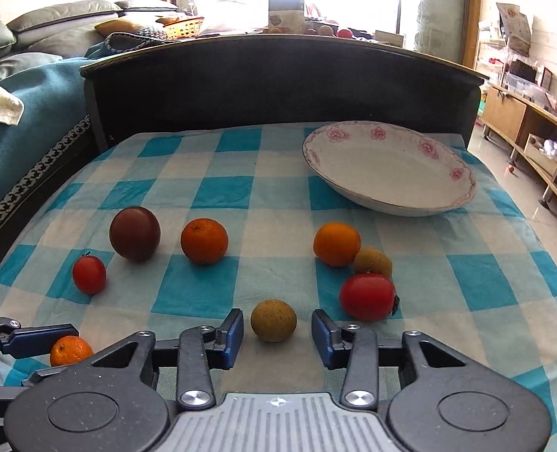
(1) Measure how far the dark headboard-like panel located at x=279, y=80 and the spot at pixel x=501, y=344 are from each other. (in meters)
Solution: ~0.379 m
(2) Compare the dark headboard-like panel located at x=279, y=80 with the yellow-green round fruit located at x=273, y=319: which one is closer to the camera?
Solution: the yellow-green round fruit
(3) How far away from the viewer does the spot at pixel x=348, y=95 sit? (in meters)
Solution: ~0.348 m
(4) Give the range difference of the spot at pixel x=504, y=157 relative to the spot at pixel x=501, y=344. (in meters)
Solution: ~1.053 m
